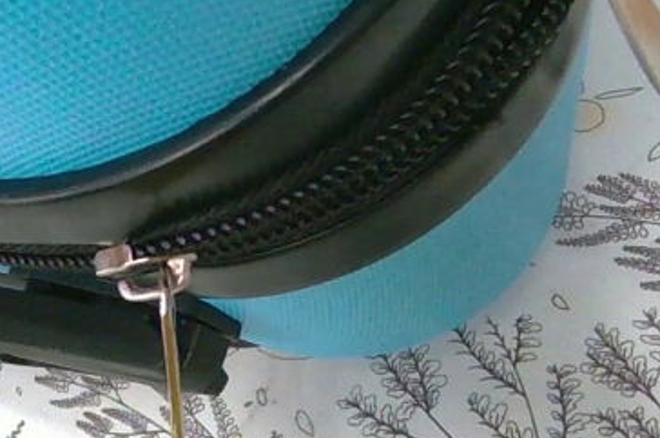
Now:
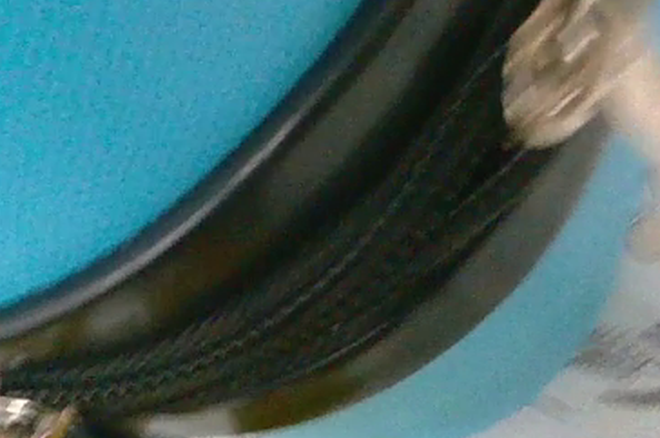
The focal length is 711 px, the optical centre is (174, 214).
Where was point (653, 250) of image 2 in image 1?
[586, 123]
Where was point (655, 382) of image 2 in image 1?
[602, 222]
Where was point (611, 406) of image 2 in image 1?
[570, 246]
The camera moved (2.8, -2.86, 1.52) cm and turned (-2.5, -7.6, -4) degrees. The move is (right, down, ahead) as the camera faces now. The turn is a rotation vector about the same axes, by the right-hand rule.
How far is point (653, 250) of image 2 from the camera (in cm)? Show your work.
In image 1: (586, 123)
Lens distortion: too large to triangulate
Depth by eye ≈ 14.0 cm
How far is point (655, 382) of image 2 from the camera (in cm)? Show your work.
In image 1: (602, 222)
Lens distortion: too large to triangulate
Depth by eye ≈ 13.0 cm
